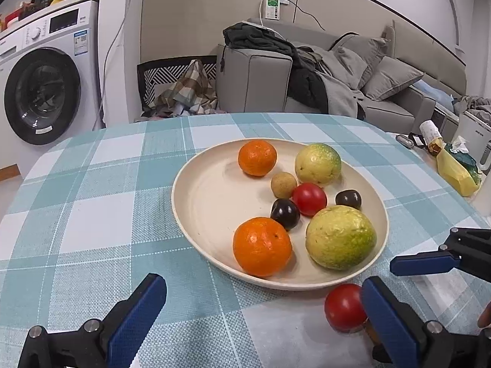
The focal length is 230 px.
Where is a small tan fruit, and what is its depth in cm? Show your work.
Position in the image: (283, 183)
Edge pixels: (275, 196), (289, 173)
Apparent size = √((289 - 275)² + (196 - 173)²) = 27 px
Actual size ≈ 2.5 cm
Depth = focal length × actual size / apparent size = 230 × 2.5 / 27 = 21.3 cm
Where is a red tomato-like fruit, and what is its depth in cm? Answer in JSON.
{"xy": [344, 310], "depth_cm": 12.7}
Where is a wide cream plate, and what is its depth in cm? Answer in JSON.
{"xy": [215, 197], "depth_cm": 21.9}
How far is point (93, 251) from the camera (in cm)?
15.6
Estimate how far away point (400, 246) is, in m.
0.204
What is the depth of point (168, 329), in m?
0.126
